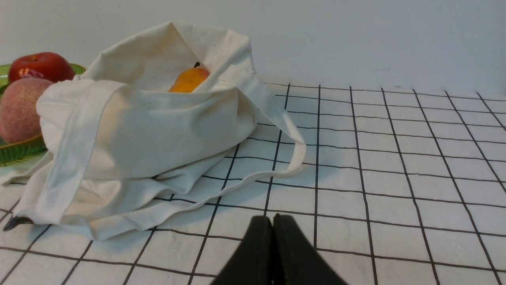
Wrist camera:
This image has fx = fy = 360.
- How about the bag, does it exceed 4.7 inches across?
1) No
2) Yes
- 2
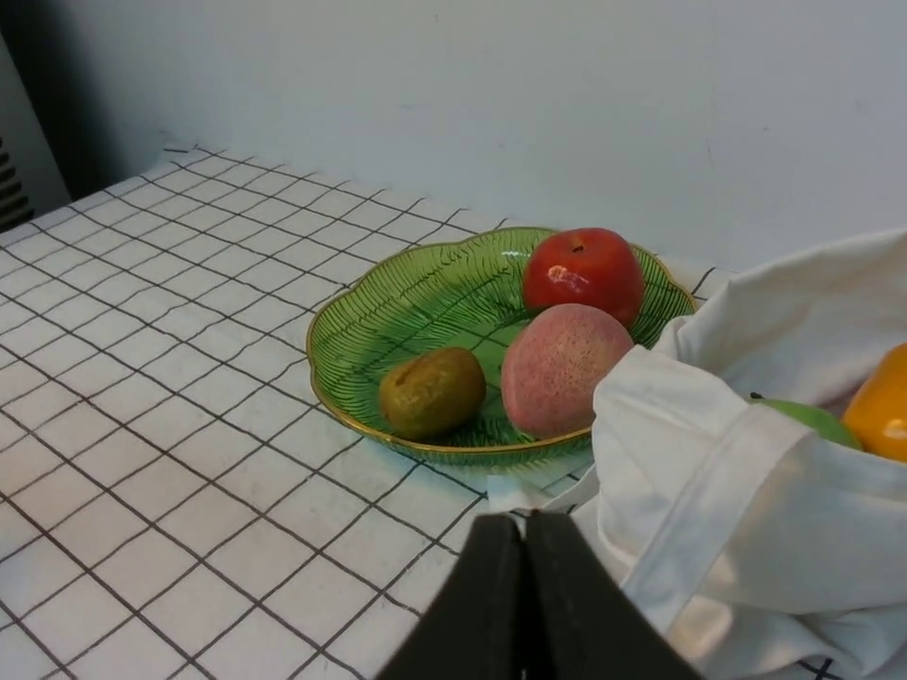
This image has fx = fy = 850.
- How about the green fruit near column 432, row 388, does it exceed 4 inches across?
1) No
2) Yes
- 1
